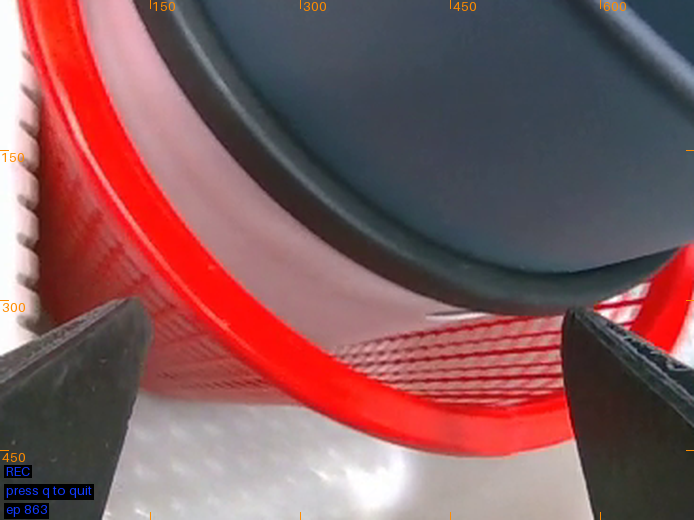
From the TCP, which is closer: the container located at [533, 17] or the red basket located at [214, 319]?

Go with the red basket.

